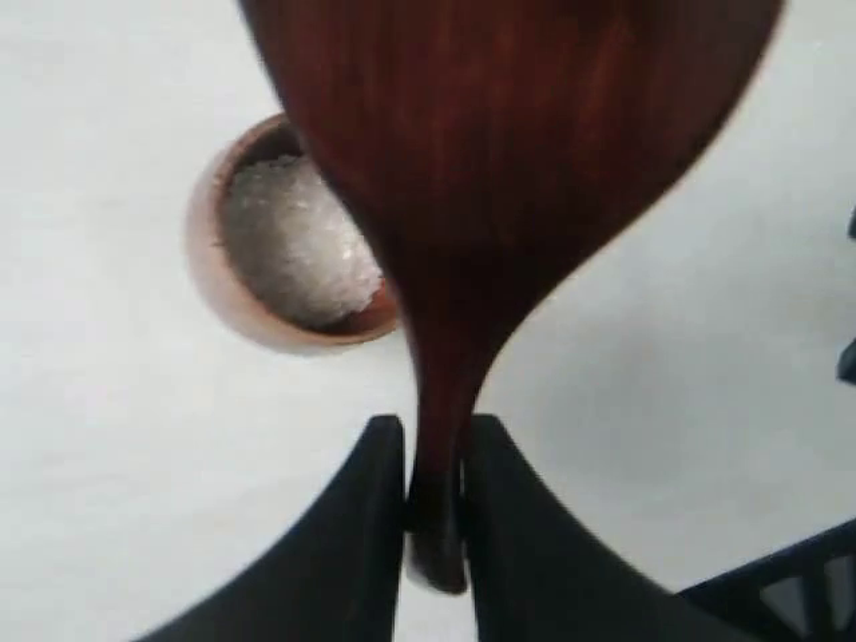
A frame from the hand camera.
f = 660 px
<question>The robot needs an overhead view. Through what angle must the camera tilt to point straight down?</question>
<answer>~22°.</answer>
